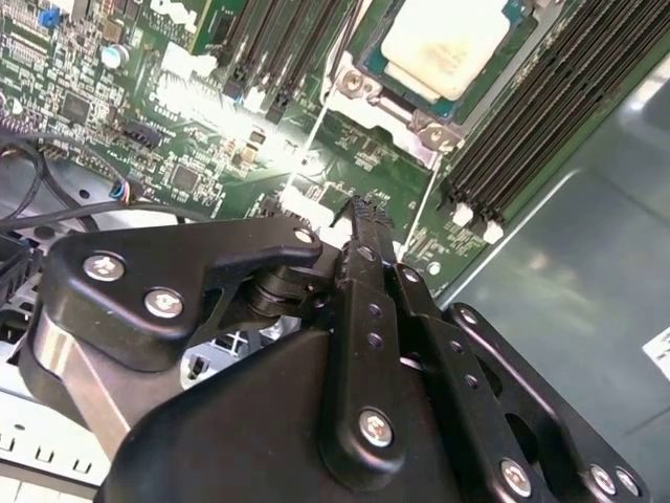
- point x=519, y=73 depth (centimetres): 18.6
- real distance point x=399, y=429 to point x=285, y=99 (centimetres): 16.1
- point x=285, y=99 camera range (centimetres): 18.8
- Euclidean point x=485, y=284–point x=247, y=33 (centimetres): 17.2
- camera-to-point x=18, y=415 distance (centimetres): 19.4
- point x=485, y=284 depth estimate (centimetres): 22.8
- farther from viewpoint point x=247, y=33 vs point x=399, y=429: point x=247, y=33
